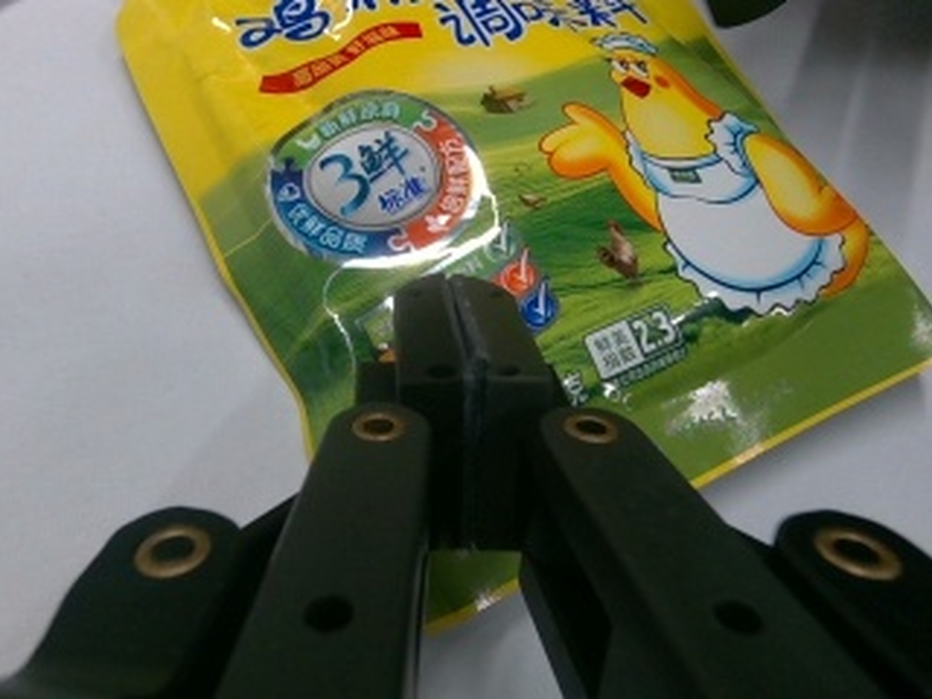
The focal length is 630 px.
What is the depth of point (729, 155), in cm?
13.7
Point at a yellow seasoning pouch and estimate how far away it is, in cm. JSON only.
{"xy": [531, 144], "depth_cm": 12.7}
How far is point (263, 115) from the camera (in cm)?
13.1
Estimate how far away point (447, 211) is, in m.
0.118
